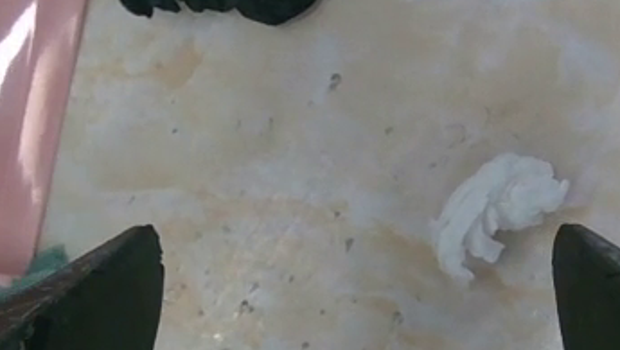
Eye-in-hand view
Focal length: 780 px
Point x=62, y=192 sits 29 cm from the camera.
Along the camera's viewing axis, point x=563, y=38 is 26 cm out.
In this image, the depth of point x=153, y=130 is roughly 28 cm.
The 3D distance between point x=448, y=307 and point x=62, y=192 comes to 14 cm.
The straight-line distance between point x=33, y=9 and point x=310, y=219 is 13 cm.
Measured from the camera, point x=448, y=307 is 26 cm away.
